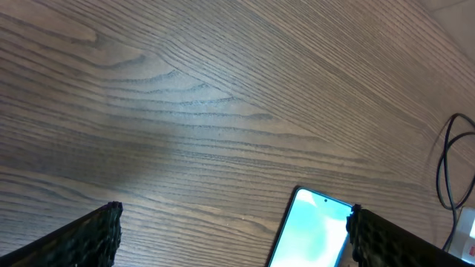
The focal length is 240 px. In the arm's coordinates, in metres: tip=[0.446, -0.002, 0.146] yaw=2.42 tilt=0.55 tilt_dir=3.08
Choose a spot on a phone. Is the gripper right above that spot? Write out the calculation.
Phone: at (309, 245)
Where the gripper would land: (167, 150)
Offset right in the image ≈ 0.178 m
Offset up in the image ≈ -0.140 m
Image right, in the arm's axes = (cos(yaw), sin(yaw)) = (cos(2.42), sin(2.42)) = (-0.751, 0.661)
Image up, in the arm's axes = (-sin(yaw), cos(yaw)) = (-0.661, -0.751)
Move = offset right * image right + offset up * image up = 0.178 * (-0.751, 0.661) + (-0.140) * (-0.661, -0.751) = (-0.041, 0.223) m
New position = tip + move = (0.446, -0.002) + (-0.041, 0.223) = (0.405, 0.221) m
Length of the move = sqrt((-0.041)^2 + 0.223^2) = 0.227 m
Lined up (within 0.02 m)? 0.227 >= 0.02, so no
